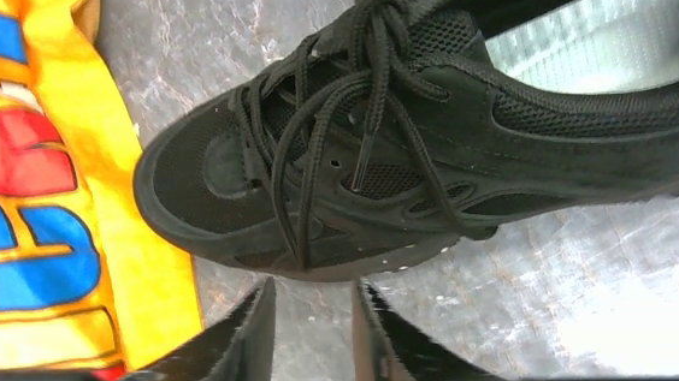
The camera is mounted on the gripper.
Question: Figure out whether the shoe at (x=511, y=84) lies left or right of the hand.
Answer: right

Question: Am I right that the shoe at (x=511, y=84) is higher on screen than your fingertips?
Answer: yes

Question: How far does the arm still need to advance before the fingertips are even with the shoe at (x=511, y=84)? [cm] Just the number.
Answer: 3.3

